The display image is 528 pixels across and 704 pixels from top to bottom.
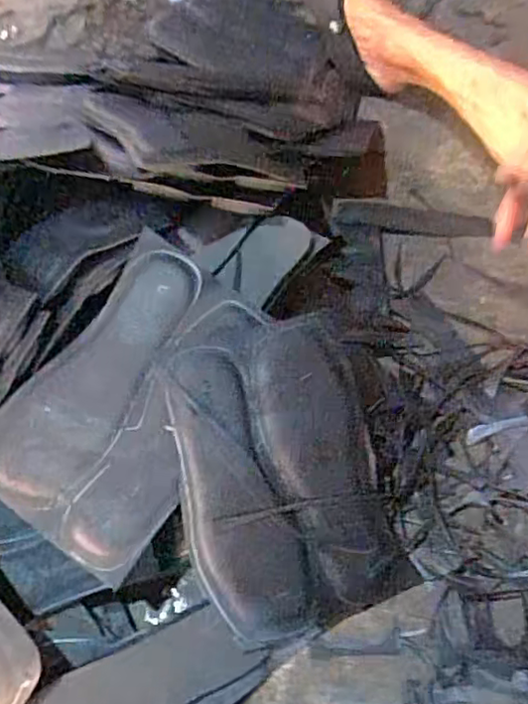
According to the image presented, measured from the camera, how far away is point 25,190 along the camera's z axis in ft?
2.104

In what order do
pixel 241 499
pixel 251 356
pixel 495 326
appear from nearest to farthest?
pixel 241 499 < pixel 251 356 < pixel 495 326

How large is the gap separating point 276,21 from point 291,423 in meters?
0.787

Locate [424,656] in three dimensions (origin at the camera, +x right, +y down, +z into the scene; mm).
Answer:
(149, 285, 533)

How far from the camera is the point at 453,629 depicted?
539mm

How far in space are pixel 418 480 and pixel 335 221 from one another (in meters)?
0.336

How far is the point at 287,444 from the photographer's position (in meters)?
0.596

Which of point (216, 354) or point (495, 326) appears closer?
point (216, 354)

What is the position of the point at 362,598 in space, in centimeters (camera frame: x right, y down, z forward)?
(9.5, 23.7, 56.2)

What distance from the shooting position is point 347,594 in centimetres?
56.2

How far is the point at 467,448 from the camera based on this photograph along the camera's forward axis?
2.062 ft

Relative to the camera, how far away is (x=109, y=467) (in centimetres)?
57.0

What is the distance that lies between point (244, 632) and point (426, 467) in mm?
241

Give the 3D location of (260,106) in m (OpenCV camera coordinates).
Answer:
(0.005, -0.305, 0.860)

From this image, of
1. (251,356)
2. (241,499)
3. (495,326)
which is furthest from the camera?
(495,326)

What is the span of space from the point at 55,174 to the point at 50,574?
0.370 metres

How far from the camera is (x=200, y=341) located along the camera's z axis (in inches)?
23.46

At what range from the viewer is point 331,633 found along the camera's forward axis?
1.817 feet

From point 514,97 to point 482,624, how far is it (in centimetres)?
54.0

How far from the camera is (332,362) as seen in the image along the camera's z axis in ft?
2.155

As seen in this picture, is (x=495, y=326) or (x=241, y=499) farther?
(x=495, y=326)

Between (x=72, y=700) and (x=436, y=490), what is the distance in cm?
37.6
